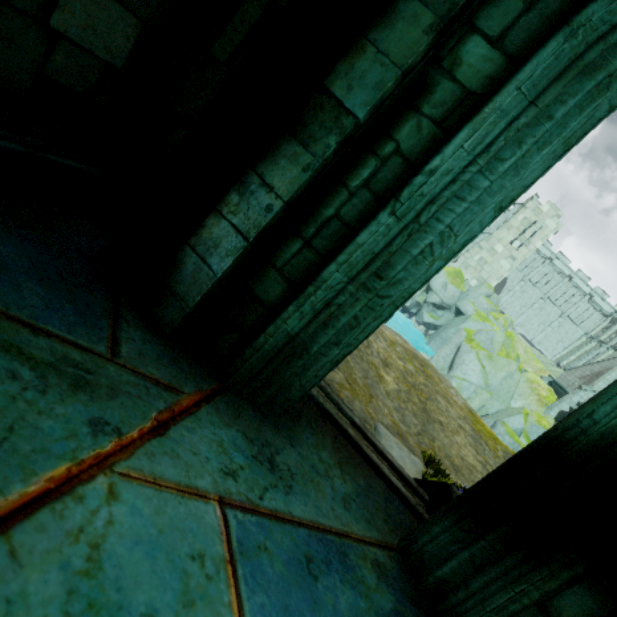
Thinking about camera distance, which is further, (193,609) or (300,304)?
(300,304)

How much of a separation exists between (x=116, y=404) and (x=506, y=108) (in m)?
2.76

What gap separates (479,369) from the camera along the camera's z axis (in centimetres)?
3435

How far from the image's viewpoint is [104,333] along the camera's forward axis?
8.46 ft

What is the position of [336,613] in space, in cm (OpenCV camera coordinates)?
(15, 164, 236)

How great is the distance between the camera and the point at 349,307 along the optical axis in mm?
2989

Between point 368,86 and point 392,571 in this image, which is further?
point 392,571

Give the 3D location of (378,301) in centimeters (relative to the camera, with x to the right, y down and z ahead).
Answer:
(50, -5, 302)

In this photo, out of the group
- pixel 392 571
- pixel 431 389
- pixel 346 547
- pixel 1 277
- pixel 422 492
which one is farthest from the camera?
pixel 431 389

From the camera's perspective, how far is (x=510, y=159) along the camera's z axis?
8.60 feet

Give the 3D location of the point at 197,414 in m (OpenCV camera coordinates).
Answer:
(-0.70, 0.66, 2.69)

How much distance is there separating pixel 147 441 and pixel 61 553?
701mm

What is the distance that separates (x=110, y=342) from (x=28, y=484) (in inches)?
40.8

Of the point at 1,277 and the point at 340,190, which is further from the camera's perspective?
the point at 340,190

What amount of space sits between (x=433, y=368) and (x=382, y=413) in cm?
850

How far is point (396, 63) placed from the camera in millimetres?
2470

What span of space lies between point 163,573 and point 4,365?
1166 millimetres

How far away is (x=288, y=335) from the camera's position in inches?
119

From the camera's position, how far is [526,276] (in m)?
64.3

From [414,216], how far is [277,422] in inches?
72.1

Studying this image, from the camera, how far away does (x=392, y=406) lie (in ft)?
31.1

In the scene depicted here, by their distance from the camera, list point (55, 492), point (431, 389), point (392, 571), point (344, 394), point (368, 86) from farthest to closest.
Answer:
point (431, 389), point (344, 394), point (392, 571), point (368, 86), point (55, 492)

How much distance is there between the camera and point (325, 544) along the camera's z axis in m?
2.70
